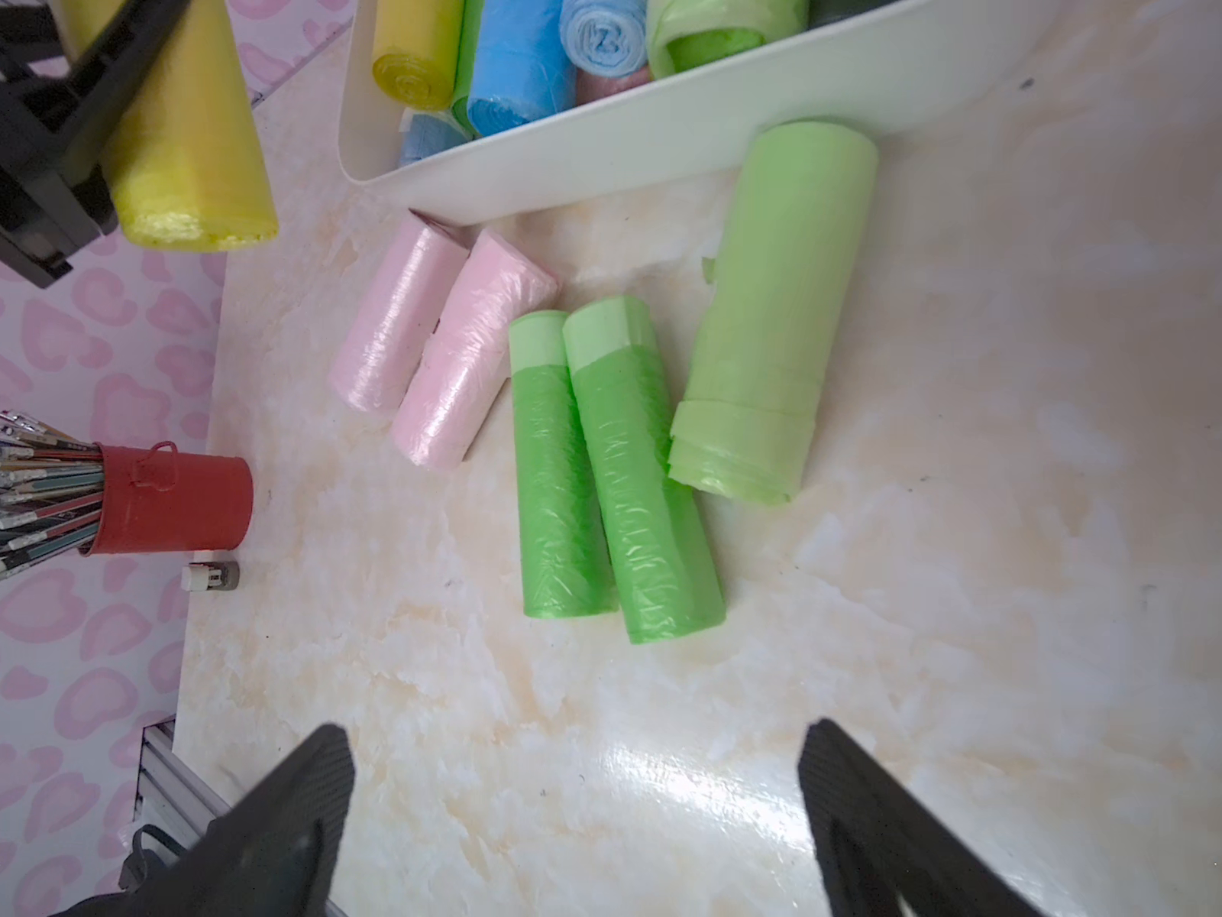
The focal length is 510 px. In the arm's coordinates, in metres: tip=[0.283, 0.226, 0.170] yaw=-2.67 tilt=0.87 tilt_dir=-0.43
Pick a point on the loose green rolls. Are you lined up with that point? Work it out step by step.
Loose green rolls: at (639, 476)
Spot straight below the gripper: (788, 646)
Error right in the picture ~ -0.046 m
Error up in the picture ~ 0.067 m
Picture right, in the arm's axes = (cos(yaw), sin(yaw)) = (cos(-2.67), sin(-2.67)) = (-0.891, -0.454)
Picture up, in the arm's axes = (-sin(yaw), cos(yaw)) = (0.454, -0.891)
Move = error right * picture right + error up * picture up = -0.046 * (-0.891, -0.454) + 0.067 * (0.454, -0.891) = (0.071, -0.039) m
New position = tip + move = (0.283, 0.226) + (0.071, -0.039) = (0.354, 0.187) m
Distance to move = sqrt(0.071**2 + (-0.039)**2) = 0.081 m
Lined up (within 0.02 m)? 0.081 >= 0.02, so no
